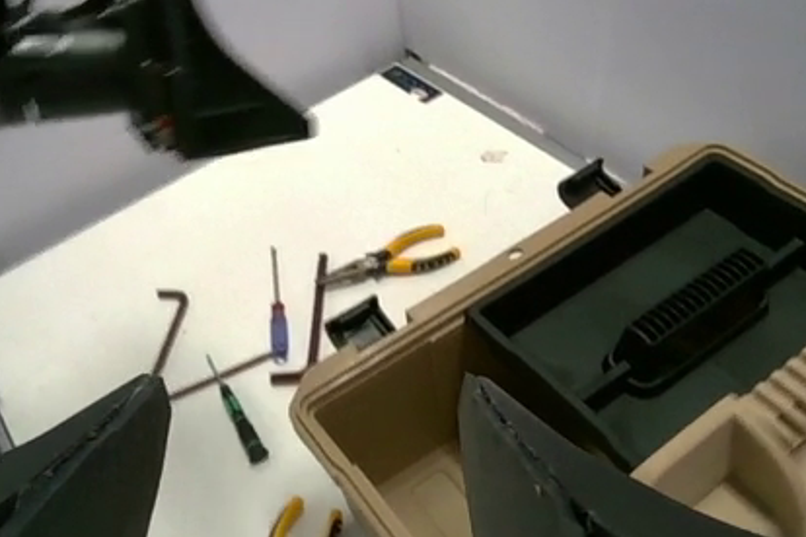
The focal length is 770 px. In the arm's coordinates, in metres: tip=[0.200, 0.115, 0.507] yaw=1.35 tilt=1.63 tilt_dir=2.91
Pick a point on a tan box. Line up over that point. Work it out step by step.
Tan box: pixel (803, 452)
Spot straight below the gripper: below the picture
Error right in the picture ≈ 0.130 m
Error up in the picture ≈ 0.031 m
Picture right, in the arm's axes = (cos(yaw), sin(yaw)) = (cos(1.35), sin(1.35)) = (0.219, 0.976)
Picture up, in the arm's axes = (-sin(yaw), cos(yaw)) = (-0.976, 0.219)
Move = error right × picture right + error up × picture up = 0.130 × (0.219, 0.976) + 0.031 × (-0.976, 0.219) = (-0.002, 0.134) m
New position = tip + move = (0.200, 0.115) + (-0.002, 0.134) = (0.198, 0.249) m
Length of the move = √((-0.002)² + 0.134²) = 0.134 m
Lined up already (within 0.02 m)? 0.134 ≥ 0.02, so no
